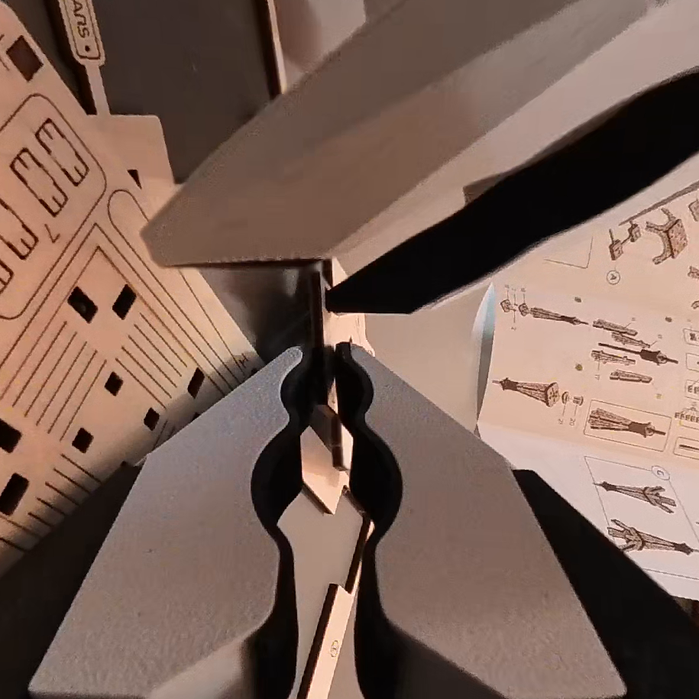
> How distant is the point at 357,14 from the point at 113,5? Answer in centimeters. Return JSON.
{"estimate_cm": 10.5}
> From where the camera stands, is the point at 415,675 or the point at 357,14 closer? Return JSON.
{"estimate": "point at 415,675"}
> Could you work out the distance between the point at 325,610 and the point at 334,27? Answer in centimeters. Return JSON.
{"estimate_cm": 16.7}
